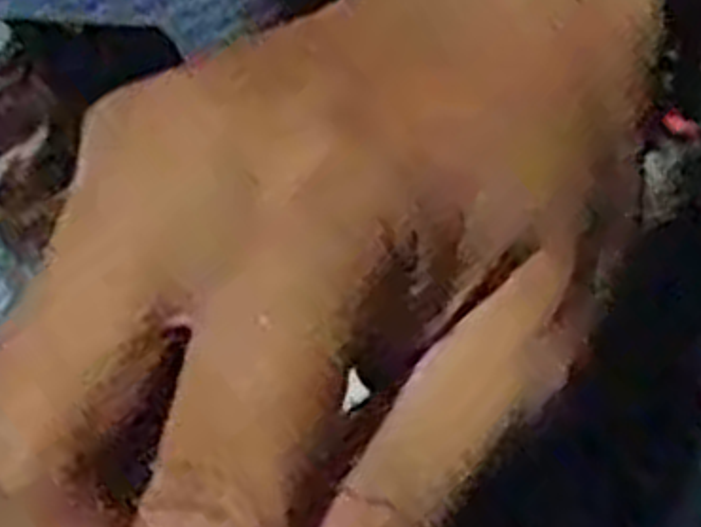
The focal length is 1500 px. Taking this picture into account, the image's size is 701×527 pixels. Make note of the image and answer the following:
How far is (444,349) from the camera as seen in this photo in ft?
0.72

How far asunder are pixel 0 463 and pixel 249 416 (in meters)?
0.04

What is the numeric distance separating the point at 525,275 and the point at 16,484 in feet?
0.25

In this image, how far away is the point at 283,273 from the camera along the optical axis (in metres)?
0.20

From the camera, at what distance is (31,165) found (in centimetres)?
87.8

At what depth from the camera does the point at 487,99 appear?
22.4 cm

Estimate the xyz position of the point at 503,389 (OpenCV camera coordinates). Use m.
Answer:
(0.022, 0.018, 0.219)

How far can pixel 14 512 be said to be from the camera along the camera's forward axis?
0.699ft

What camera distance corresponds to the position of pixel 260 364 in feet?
0.66

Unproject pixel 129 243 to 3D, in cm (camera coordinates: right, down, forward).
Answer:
(-3.1, -0.3, 21.5)

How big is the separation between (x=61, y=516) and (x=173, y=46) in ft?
2.26

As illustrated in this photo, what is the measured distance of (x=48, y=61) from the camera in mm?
865

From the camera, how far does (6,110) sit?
882mm

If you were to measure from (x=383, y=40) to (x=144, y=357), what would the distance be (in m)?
0.06

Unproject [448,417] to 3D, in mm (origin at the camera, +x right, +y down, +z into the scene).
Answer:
(14, 22, 216)

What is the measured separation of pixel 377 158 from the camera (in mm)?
205

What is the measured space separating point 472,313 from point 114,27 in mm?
689

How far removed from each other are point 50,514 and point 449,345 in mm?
61

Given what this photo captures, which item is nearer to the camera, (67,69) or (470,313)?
(470,313)

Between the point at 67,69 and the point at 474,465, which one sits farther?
the point at 67,69
